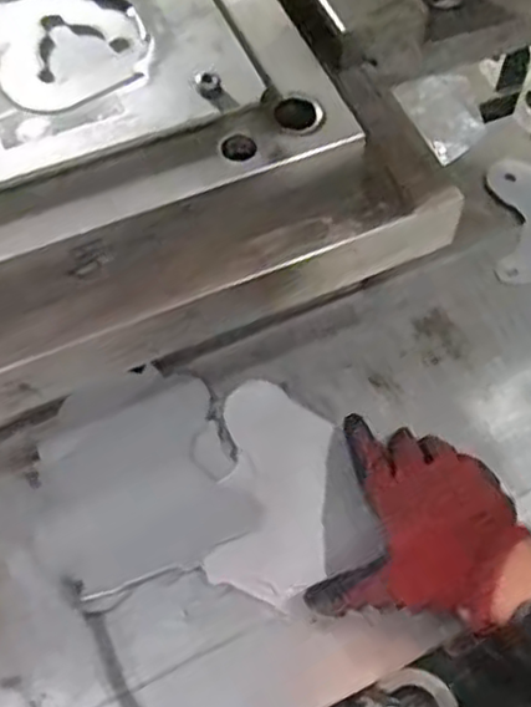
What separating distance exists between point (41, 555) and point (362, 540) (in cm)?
21.4

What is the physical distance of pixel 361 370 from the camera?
624 mm

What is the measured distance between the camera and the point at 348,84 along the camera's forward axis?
22.35 inches

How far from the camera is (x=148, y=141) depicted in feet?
1.546

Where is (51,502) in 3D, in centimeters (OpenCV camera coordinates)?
(-14.5, 10.2, 56.3)

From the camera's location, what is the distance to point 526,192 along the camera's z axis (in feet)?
2.311

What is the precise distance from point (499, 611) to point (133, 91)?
35.8 centimetres

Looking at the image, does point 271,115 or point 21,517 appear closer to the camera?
point 271,115

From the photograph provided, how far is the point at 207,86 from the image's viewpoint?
1.559ft

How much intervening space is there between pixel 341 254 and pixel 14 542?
0.950 ft

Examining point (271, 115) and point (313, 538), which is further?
point (313, 538)

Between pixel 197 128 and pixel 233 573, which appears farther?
pixel 233 573

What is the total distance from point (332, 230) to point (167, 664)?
295 mm

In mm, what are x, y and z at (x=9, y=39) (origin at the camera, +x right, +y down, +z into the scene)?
(-151, -186, 512)

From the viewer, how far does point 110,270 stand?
47.5 cm

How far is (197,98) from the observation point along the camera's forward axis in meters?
0.478

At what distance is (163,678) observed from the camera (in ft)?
1.701

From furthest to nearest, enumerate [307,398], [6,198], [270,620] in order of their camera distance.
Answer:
[307,398], [270,620], [6,198]

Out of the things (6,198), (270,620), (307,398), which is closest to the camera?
(6,198)

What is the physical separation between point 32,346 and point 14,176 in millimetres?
95

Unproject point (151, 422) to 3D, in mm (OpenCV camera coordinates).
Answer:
(-79, 49, 579)

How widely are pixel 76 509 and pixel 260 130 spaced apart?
10.93 inches

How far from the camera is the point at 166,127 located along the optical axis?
0.473 meters
